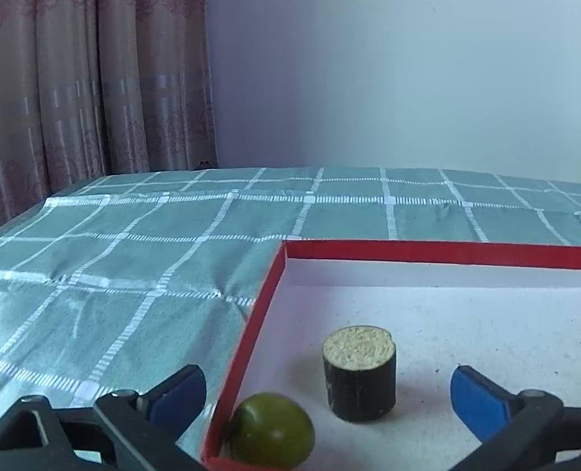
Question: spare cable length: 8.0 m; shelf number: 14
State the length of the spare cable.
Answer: 8.0 m

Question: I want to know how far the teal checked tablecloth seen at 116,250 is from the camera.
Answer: around 0.38 m

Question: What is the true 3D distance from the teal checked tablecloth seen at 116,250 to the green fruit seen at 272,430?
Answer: around 0.29 m

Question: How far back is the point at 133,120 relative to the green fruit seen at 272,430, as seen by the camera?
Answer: around 0.82 m

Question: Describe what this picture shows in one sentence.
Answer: A gripper is poised over a white tray with a red rim, which holds a round green fruit and a dark cylinder with a pale speckled top, on a checked cloth with a curtain and a plain wall behind.

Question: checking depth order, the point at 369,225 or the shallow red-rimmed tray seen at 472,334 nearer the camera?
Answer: the shallow red-rimmed tray seen at 472,334

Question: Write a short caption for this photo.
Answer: Gripper above a tray holding two small items

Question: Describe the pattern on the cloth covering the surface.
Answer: White crisscrossing lines forming large checks

